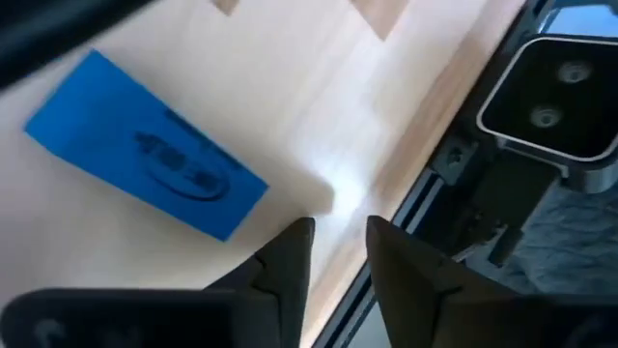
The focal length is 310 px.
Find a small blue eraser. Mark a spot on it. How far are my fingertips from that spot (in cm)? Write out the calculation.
Where the fingertips would meet: pixel (340, 232), depth: about 11.0 cm
Small blue eraser: pixel (145, 159), depth: about 6.2 cm
Forward = object depth - fingertip depth = 6.2 - 11.0 = -4.8 cm
Right of the fingertips: about -4.3 cm
Down from the fingertips: about -2.3 cm
Total distance = sqrt(forward^2 + right^2 + down^2) = sqrt((-4.8)^2 + (-4.3)^2 + (-2.3)^2) = 6.8 cm
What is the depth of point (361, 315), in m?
0.126
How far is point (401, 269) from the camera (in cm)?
7.5
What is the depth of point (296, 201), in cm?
8.9
